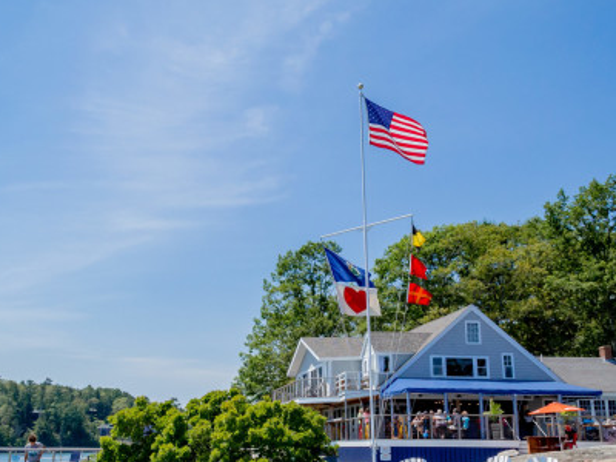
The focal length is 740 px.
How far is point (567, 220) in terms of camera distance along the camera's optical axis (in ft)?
189

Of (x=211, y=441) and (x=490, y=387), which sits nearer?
(x=211, y=441)

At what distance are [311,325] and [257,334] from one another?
4593 millimetres

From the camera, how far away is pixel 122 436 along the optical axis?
16596mm

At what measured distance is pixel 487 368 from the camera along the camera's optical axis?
1525 inches

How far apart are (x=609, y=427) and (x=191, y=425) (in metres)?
23.0

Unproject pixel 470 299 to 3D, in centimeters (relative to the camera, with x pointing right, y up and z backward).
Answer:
(1154, -499, -5323)

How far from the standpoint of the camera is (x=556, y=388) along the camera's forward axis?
3684 centimetres

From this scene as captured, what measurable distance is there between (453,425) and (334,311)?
23.8m

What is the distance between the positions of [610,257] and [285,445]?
44.4 metres

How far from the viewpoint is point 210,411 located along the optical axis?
52.8ft

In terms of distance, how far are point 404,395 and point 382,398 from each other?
4.63 ft

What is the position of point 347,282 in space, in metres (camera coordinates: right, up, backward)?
(0.87, -1.19, -16.63)

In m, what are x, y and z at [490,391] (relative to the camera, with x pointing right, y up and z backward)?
(8.75, -7.81, -35.67)

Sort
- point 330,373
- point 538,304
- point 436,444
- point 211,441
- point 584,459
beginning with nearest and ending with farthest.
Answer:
point 211,441 < point 584,459 < point 436,444 < point 330,373 < point 538,304

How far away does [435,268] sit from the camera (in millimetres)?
56172

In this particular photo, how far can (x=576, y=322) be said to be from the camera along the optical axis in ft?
176

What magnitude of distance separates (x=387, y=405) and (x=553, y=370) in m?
11.1

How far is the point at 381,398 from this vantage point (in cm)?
3341

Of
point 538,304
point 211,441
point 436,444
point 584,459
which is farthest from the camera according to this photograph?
point 538,304

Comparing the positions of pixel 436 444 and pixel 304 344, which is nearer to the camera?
pixel 436 444

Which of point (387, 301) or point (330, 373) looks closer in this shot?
point (330, 373)

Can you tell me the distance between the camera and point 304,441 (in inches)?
586
